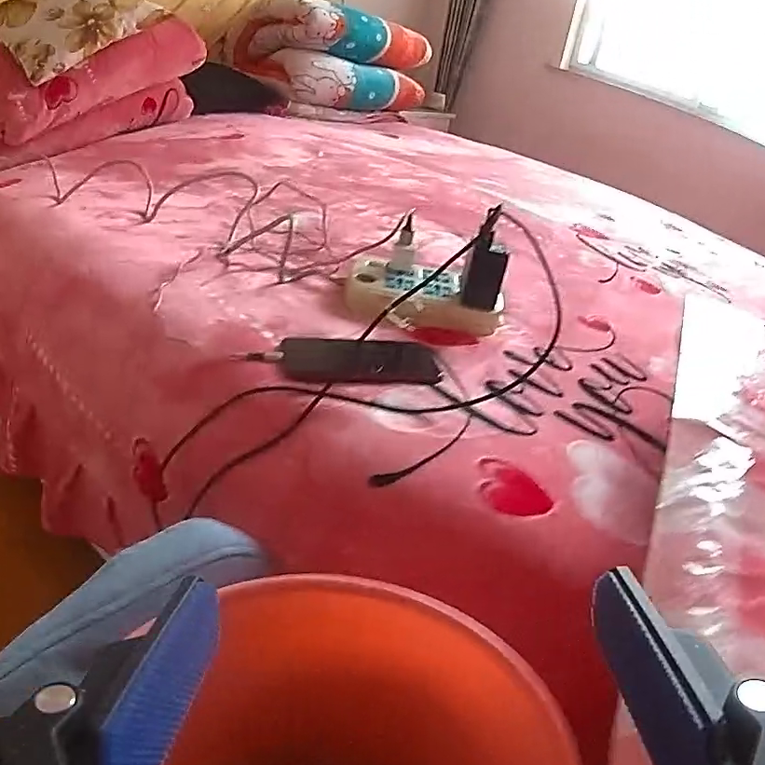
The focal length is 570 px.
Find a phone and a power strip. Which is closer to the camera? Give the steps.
Phone: at (318, 362), depth ≈ 47.9 cm
Power strip: at (375, 285), depth ≈ 59.4 cm
Depths: 47.9 < 59.4
Closer: phone
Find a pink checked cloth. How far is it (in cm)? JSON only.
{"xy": [763, 563], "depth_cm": 23.0}
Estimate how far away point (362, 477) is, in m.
0.378
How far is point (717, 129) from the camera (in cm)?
209.3
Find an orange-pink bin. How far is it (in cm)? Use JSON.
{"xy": [390, 706], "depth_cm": 28.6}
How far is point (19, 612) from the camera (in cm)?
70.8
